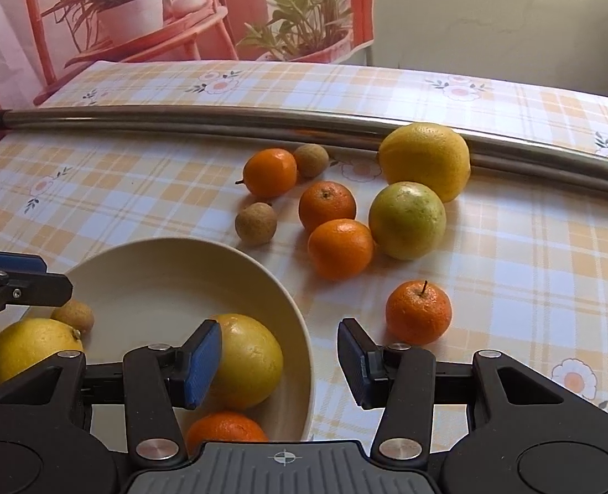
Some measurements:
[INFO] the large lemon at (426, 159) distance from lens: 253 mm
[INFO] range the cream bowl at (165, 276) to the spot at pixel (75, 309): 63 mm
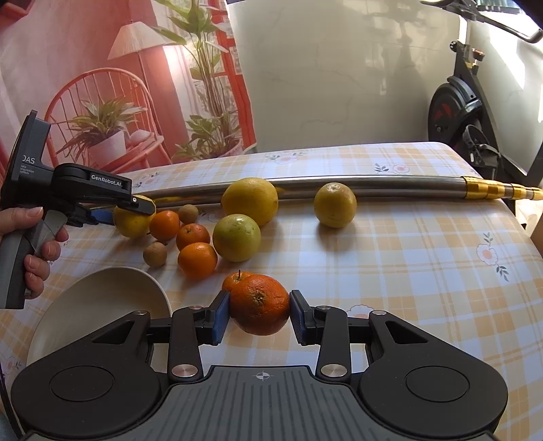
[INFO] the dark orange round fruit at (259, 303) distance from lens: 123 mm
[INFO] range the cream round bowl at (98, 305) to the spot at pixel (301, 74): 1315 mm
